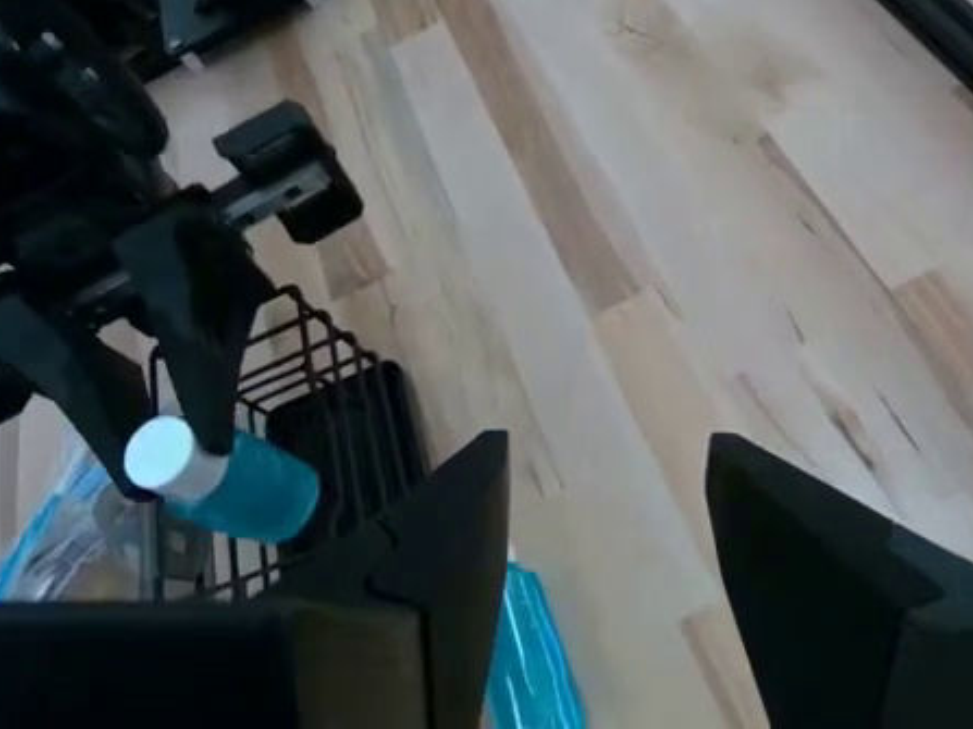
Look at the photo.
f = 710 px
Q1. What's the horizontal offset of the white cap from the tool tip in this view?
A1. 11.5 centimetres left.

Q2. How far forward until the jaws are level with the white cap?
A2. 9.1 centimetres.

